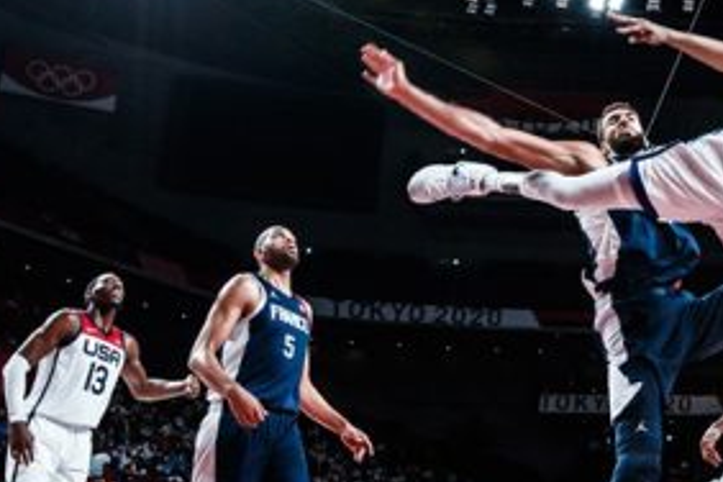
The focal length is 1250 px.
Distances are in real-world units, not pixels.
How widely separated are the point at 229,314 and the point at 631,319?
1.81 meters

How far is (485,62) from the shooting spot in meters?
30.7

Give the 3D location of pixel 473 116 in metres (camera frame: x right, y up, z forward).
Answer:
(0.44, 0.49, 4.90)

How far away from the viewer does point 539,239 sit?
33916 millimetres

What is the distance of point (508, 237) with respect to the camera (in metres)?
34.0

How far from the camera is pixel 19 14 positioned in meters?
29.2

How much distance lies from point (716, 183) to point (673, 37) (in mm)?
582

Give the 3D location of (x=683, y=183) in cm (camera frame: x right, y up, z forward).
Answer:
(116, 21, 444)

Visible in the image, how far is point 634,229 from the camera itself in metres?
5.27

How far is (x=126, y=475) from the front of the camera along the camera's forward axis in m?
19.9

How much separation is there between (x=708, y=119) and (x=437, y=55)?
7.48 meters

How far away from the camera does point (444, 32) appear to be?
28.6m

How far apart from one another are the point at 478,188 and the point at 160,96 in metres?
27.5

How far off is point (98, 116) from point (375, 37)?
7569mm

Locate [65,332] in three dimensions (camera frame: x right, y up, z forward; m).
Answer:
(-1.63, -0.50, 7.11)

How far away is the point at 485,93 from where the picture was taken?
30405 millimetres

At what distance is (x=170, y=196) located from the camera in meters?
32.1

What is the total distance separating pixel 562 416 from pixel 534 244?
4.99 m
